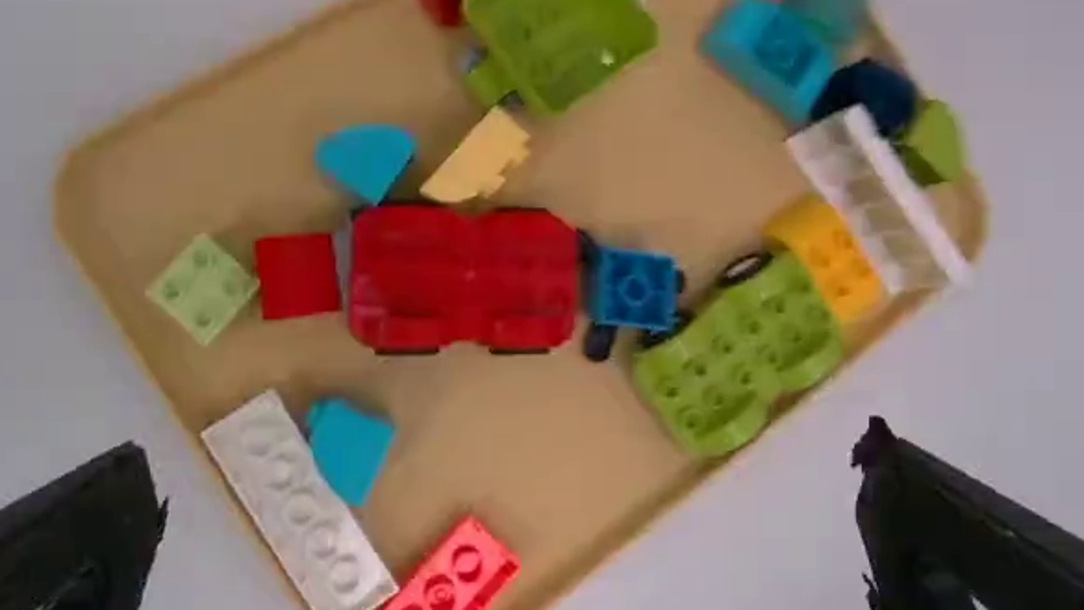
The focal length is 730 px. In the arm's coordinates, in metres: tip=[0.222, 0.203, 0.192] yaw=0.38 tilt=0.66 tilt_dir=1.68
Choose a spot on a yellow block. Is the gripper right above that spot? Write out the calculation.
Yellow block: pixel (825, 256)
Spot straight below the gripper: (402, 390)
Error right in the picture ≈ 0.196 m
Error up in the picture ≈ 0.059 m
Picture right, in the arm's axes = (cos(yaw), sin(yaw)) = (cos(0.38), sin(0.38)) = (0.929, 0.371)
Picture up, in the arm's axes = (-sin(yaw), cos(yaw)) = (-0.371, 0.929)
Move = error right × picture right + error up × picture up = 0.196 × (0.929, 0.371) + 0.059 × (-0.371, 0.929) = (0.160, 0.128) m
Target = tip + move = (0.222, 0.203) + (0.160, 0.128) = (0.382, 0.331) m
Distance to move = √(0.160² + 0.128²) = 0.205 m
Lined up (within 0.02 m)? 0.205 ≥ 0.02, so no
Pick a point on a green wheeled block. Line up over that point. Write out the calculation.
Green wheeled block: pixel (736, 356)
Spot straight below the gripper: (402, 390)
Error right in the picture ≈ 0.144 m
Error up in the picture ≈ 0.013 m
Picture right, in the arm's axes = (cos(yaw), sin(yaw)) = (cos(0.38), sin(0.38)) = (0.929, 0.371)
Picture up, in the arm's axes = (-sin(yaw), cos(yaw)) = (-0.371, 0.929)
Move = error right × picture right + error up × picture up = 0.144 × (0.929, 0.371) + 0.013 × (-0.371, 0.929) = (0.129, 0.066) m
Target = tip + move = (0.222, 0.203) + (0.129, 0.066) = (0.351, 0.269) m
Distance to move = √(0.129² + 0.066²) = 0.145 m
Lined up before the move (within 0.02 m)? 0.145 ≥ 0.02, so no
